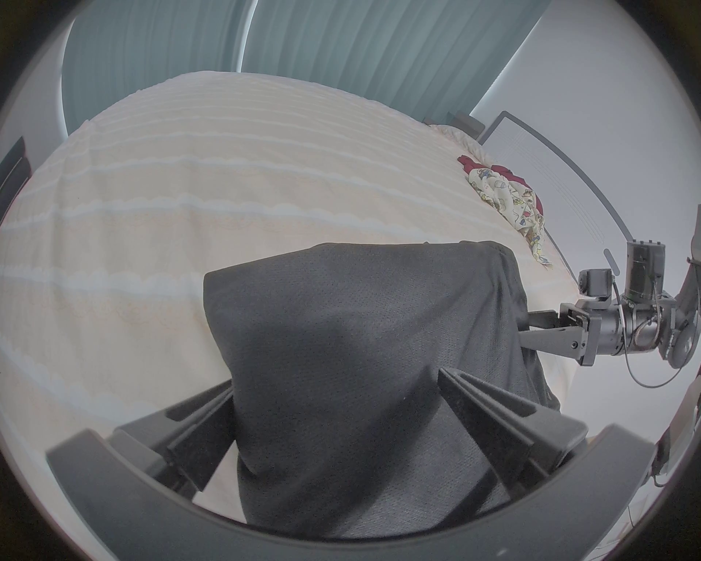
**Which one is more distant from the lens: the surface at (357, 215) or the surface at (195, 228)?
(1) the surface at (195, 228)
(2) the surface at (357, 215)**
2

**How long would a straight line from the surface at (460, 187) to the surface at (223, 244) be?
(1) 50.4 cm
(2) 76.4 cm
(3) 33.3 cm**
1

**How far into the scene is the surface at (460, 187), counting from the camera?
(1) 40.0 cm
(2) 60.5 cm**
1

